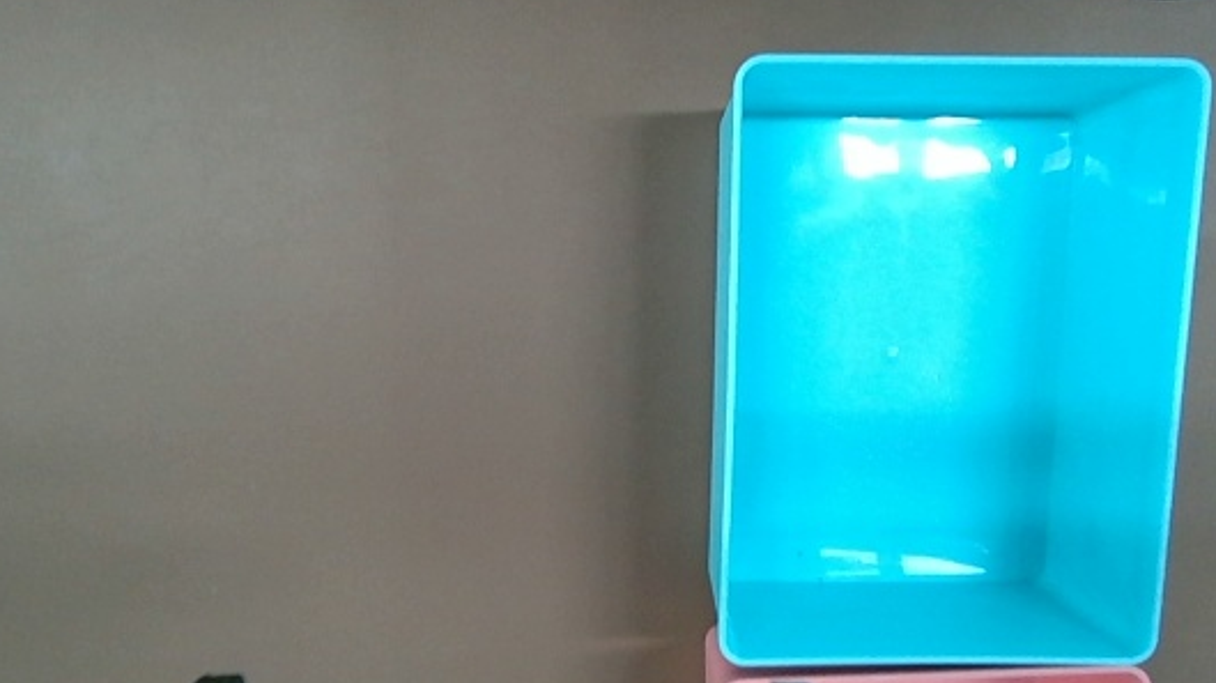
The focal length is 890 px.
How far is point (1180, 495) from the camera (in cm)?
57.0
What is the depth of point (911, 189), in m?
0.546
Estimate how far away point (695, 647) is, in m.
0.583
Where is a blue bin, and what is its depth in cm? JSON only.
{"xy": [952, 288], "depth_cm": 55.3}
